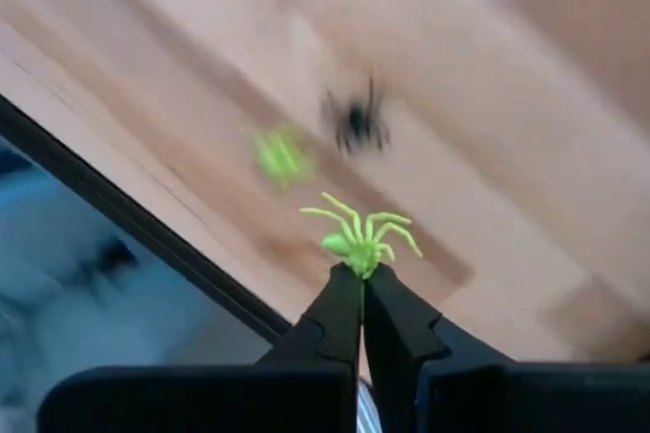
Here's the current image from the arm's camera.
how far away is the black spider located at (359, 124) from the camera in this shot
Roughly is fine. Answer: 7 inches
